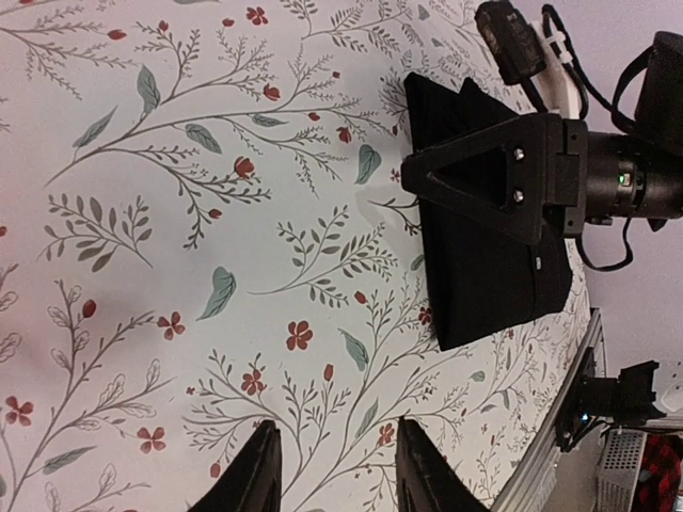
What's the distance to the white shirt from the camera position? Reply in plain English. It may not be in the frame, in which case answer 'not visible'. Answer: not visible
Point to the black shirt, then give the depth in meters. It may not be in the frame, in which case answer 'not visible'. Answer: (x=481, y=267), 0.297 m
